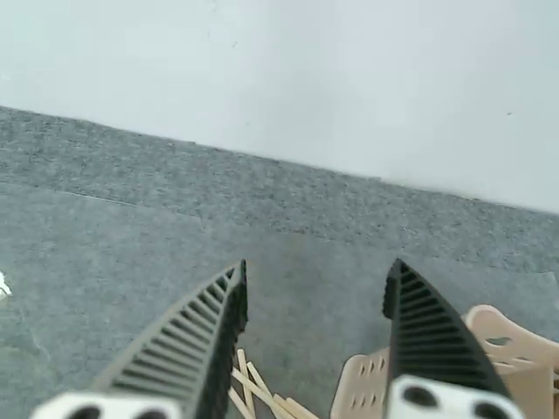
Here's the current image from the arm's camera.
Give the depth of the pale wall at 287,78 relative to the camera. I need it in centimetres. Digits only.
35.0
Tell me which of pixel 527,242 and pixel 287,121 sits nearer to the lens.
pixel 287,121
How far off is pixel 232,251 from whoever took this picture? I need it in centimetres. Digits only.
37.0
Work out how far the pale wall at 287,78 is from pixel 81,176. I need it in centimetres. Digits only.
20.9
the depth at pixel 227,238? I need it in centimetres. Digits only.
37.6
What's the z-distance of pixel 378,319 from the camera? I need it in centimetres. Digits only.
38.0
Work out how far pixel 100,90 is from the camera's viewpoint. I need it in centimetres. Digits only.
36.4
